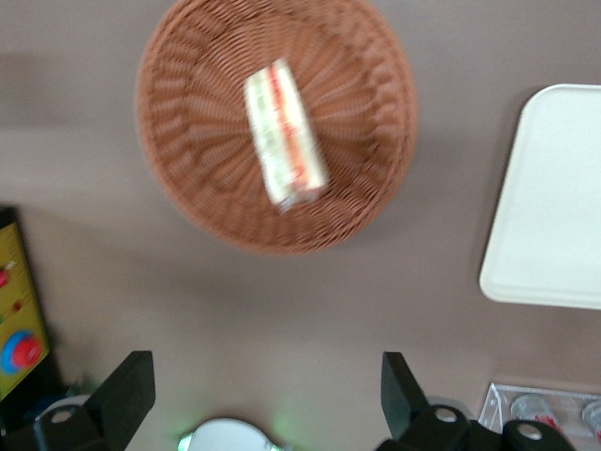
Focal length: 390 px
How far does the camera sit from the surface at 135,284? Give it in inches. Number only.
23
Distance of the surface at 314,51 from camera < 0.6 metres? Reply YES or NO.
YES
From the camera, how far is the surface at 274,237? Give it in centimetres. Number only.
47
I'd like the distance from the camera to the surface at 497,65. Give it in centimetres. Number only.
41
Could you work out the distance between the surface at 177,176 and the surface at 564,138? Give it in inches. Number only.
17
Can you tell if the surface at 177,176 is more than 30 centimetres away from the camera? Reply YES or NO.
YES
